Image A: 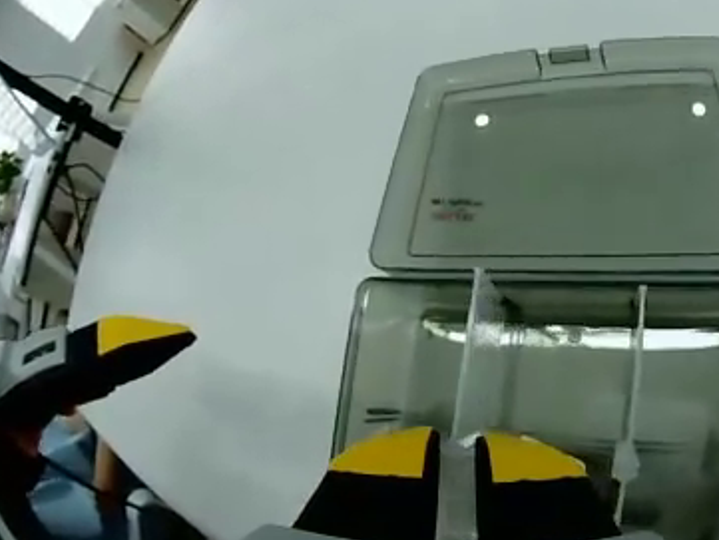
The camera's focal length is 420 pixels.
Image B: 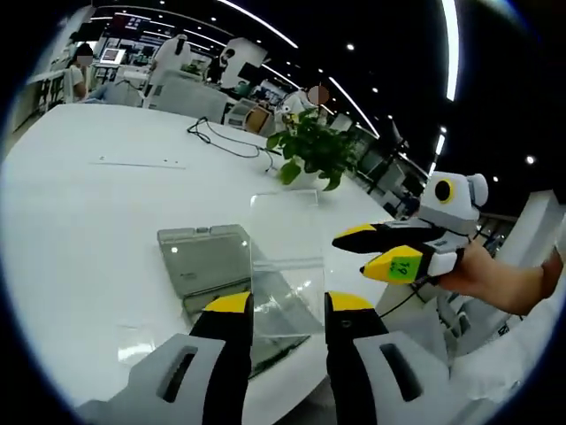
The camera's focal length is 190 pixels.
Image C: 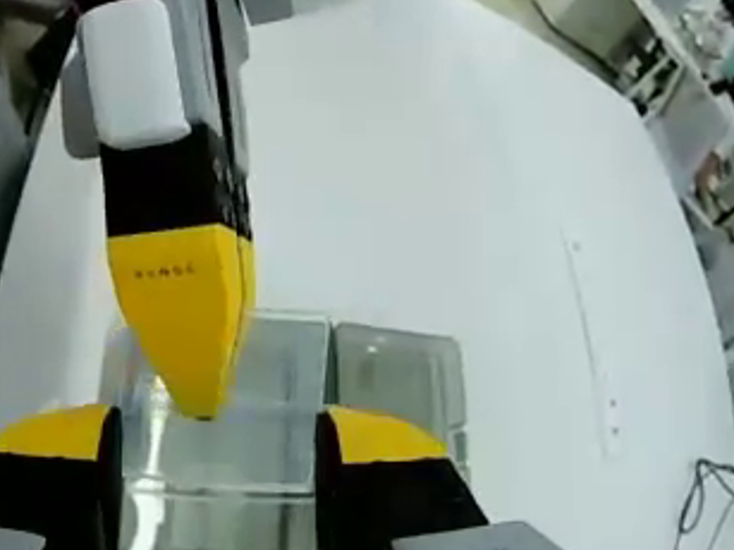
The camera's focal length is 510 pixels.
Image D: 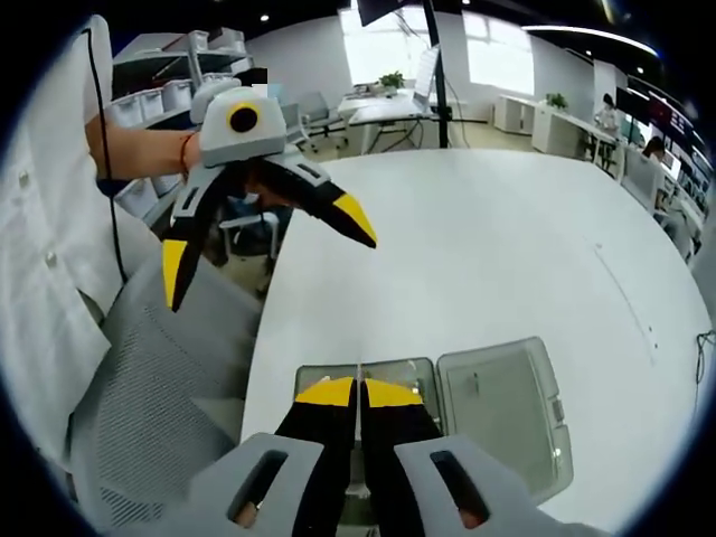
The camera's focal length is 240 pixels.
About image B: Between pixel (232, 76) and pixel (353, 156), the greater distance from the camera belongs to pixel (232, 76).
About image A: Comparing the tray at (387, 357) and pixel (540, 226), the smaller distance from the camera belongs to pixel (540, 226).
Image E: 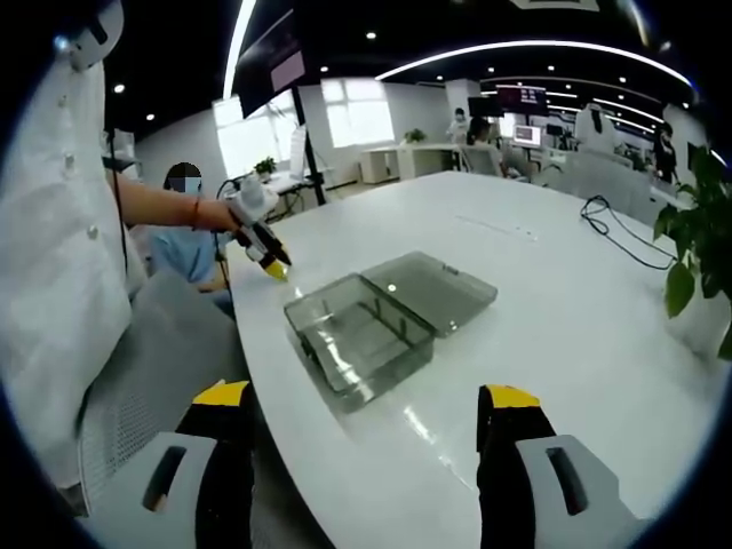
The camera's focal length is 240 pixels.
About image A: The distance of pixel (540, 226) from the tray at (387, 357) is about 8.5 centimetres.
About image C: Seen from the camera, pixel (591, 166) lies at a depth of 76.0 centimetres.
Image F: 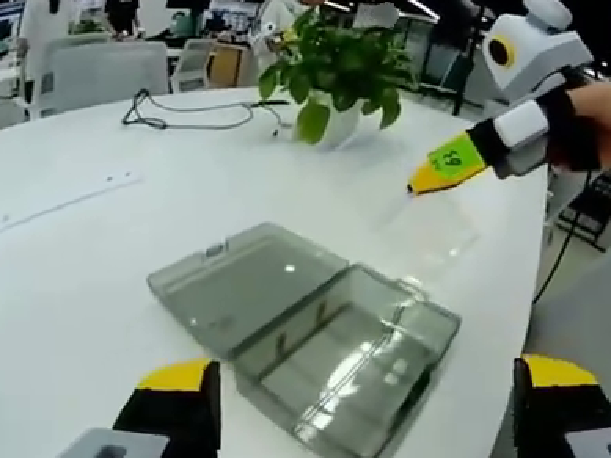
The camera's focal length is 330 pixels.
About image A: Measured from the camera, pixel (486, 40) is 23.0 centimetres away.
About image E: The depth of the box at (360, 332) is 30.9 centimetres.
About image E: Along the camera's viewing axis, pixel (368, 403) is 22.1 centimetres out.
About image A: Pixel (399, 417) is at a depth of 19.1 centimetres.
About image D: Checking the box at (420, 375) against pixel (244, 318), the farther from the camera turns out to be pixel (244, 318).
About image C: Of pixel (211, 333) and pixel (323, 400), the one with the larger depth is pixel (323, 400).
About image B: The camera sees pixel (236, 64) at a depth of 281.0 centimetres.
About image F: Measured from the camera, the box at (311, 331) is 28.9 centimetres away.
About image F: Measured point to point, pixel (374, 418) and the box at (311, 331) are 9.7 centimetres apart.
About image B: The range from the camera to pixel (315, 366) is 21.2 centimetres.
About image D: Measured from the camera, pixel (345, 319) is 27.2 centimetres away.
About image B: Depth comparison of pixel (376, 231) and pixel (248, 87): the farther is pixel (248, 87).
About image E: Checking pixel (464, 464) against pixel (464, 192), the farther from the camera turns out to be pixel (464, 192).
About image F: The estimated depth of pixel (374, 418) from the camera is 22.0 centimetres.
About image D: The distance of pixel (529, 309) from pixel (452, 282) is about 10.9 centimetres.
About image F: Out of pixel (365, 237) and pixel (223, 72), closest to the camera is pixel (365, 237).
